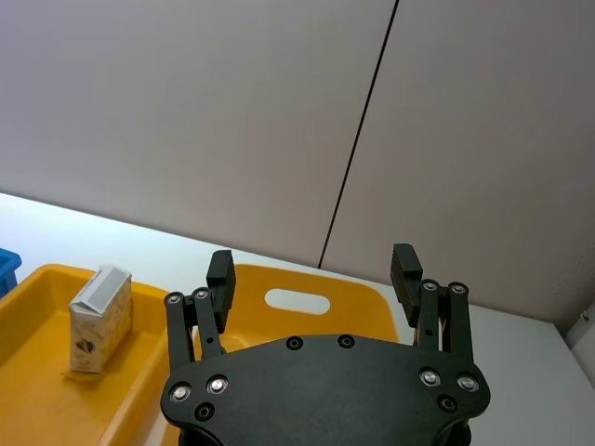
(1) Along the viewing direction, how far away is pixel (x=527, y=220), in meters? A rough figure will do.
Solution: Roughly 0.52 meters from the viewpoint.
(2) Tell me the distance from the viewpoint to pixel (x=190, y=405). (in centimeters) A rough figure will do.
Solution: Somewhere near 11 centimeters.
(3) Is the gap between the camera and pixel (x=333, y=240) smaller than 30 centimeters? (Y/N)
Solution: N
